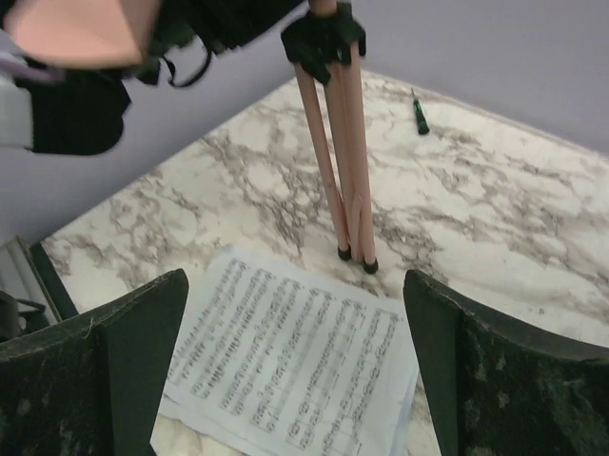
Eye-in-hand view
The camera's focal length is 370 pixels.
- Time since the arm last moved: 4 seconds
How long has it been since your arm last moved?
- 4 seconds
- distance from camera to the small black-green stick at (x=419, y=114)? Write numbers in words.
- sixty-eight centimetres
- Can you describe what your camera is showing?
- A marbled white and brown surface holds a pale striped sheet and a small dark green object, with long pinkish-tan rods with black tips reaching down from above and dark gripper fingers at the lower edges.
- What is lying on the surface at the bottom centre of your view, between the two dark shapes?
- A pale sheet with thin stripes
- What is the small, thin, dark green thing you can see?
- It is a small dark green stick-like object lying on the marbled surface.
